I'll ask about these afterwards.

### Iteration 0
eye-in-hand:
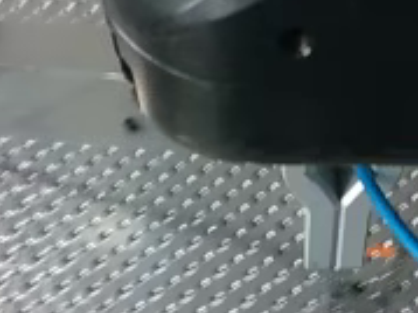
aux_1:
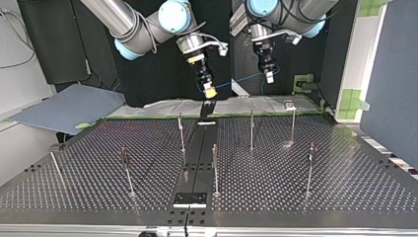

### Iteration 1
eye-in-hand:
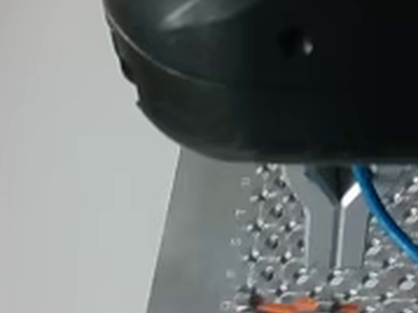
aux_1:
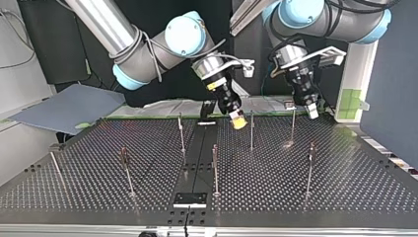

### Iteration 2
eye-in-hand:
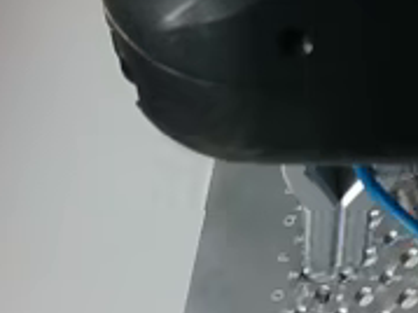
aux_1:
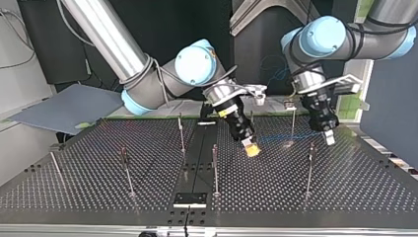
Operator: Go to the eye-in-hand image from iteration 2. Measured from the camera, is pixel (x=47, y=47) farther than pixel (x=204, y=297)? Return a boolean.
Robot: True
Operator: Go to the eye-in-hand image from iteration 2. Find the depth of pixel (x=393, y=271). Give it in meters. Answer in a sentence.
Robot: Along the camera's viewing axis, pixel (x=393, y=271) is 0.320 metres out.
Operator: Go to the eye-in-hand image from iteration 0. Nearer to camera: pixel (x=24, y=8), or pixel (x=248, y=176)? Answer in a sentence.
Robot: Between pixel (x=248, y=176) and pixel (x=24, y=8), the nearer to the camera turns out to be pixel (x=248, y=176).
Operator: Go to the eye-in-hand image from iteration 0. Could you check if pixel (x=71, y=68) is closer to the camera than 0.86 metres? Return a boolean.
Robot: True
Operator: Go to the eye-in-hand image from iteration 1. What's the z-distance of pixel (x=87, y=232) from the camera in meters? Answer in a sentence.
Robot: The range from the camera to pixel (x=87, y=232) is 0.495 metres.
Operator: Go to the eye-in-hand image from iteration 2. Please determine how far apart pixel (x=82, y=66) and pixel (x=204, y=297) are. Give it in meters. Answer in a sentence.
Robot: The distance from pixel (x=82, y=66) to pixel (x=204, y=297) is 1.272 metres.
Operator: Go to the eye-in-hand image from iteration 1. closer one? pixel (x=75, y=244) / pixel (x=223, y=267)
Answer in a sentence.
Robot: Looking at pixel (x=75, y=244) and pixel (x=223, y=267), the camera sits closer to pixel (x=223, y=267).
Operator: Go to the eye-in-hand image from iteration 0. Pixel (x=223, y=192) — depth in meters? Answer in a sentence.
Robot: The distance between the lens and pixel (x=223, y=192) is 0.500 metres.
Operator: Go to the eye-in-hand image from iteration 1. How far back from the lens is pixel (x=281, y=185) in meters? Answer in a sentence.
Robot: The camera's distance to pixel (x=281, y=185) comes out to 0.434 metres.
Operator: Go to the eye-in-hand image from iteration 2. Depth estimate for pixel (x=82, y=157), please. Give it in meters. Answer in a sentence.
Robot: The distance between the lens and pixel (x=82, y=157) is 1.435 metres.
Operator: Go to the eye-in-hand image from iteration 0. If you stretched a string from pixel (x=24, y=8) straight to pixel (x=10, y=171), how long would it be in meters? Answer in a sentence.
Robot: Pixel (x=10, y=171) lies at a distance from pixel (x=24, y=8) of about 0.163 metres.
